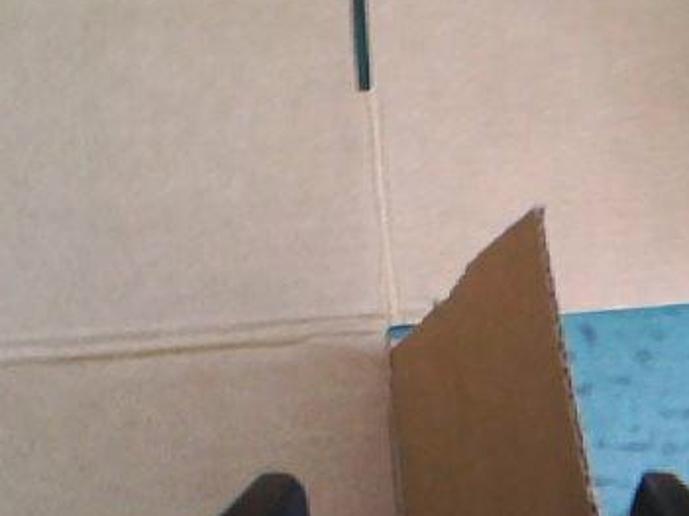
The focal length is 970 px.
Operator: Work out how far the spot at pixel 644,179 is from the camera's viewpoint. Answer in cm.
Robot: 25cm.
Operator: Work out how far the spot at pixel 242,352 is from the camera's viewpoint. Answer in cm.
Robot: 23cm.
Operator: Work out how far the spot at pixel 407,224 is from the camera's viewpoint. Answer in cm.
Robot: 24cm.
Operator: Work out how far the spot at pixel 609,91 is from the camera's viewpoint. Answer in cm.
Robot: 26cm.
